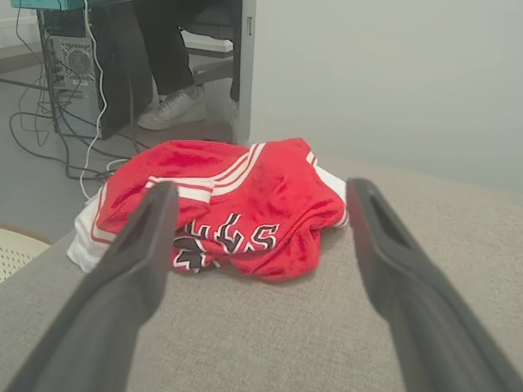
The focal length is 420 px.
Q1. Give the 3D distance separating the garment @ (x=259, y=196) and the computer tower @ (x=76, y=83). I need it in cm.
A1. ~127.0 cm

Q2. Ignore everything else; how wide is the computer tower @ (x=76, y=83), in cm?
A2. ~35.5 cm

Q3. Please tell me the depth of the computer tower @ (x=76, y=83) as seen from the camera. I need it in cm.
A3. ~143.4 cm

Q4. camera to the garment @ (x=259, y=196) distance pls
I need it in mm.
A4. ~381 mm

